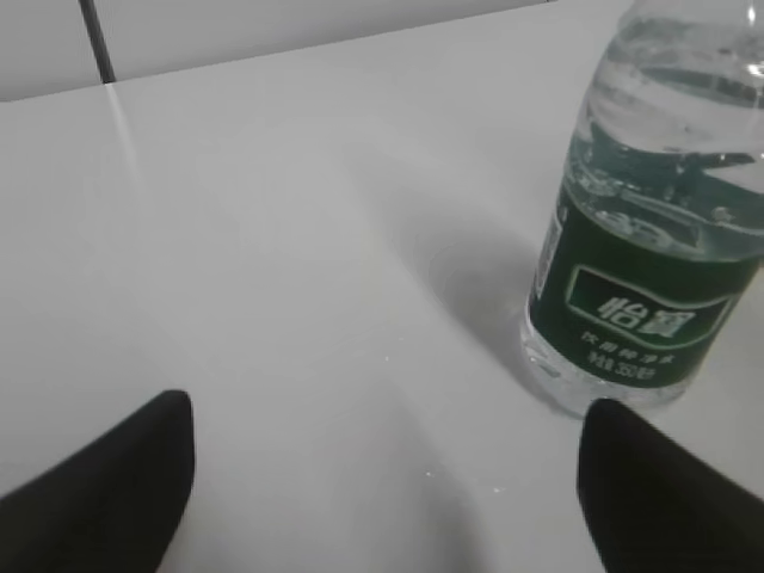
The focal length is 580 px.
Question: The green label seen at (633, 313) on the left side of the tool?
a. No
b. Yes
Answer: a

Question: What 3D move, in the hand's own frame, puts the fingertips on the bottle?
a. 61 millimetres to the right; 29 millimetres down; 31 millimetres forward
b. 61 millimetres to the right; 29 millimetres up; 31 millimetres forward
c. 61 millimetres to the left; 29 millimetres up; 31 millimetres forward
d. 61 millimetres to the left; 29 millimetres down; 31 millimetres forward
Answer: b

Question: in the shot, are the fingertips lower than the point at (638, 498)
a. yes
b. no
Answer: b

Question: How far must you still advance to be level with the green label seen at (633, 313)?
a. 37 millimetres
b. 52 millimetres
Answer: a

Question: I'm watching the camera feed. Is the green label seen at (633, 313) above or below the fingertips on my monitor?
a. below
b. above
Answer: b

